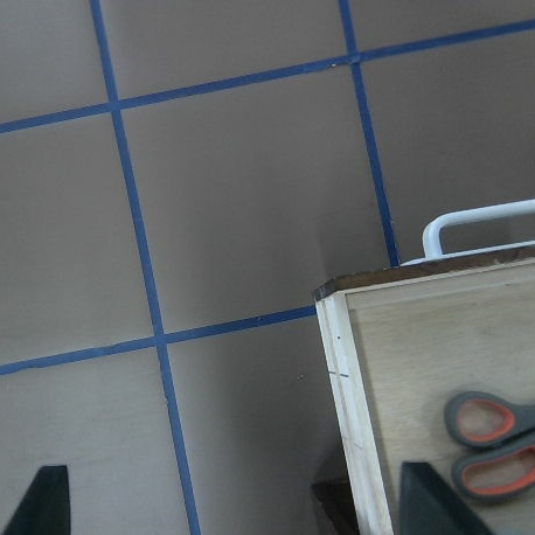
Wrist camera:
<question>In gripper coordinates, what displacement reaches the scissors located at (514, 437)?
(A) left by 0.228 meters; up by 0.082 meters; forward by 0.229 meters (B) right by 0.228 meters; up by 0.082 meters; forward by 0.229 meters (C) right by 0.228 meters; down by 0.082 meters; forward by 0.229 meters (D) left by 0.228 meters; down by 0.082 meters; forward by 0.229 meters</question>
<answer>C</answer>
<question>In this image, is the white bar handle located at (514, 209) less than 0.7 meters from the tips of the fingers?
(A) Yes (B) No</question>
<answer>A</answer>
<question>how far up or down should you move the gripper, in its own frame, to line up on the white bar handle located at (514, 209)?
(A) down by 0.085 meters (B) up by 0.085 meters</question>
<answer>B</answer>
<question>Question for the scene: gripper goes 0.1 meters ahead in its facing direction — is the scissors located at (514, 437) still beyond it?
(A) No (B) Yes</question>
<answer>B</answer>
